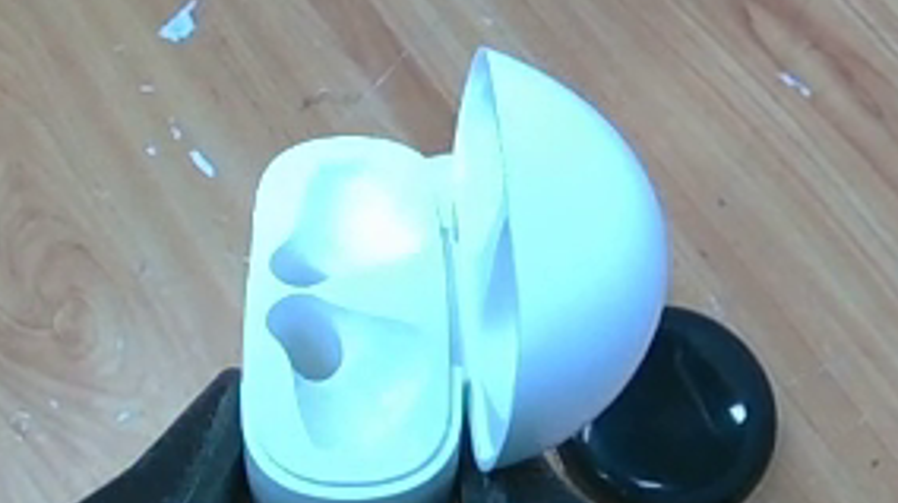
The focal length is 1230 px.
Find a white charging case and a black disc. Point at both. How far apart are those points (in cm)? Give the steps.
White charging case: at (472, 292), depth ≈ 11.8 cm
Black disc: at (678, 450), depth ≈ 25.5 cm
Offset in the image plane ≈ 6.2 cm
Depth offset = 25.5 - 11.8 = 13.7 cm
Straight-line distance = sqrt(offset in the image plane^2 + depth offset^2) = sqrt(6.2^2 + 13.7^2) = 15.0 cm
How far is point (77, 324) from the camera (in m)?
0.287
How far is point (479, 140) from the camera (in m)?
0.123
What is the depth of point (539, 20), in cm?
32.3
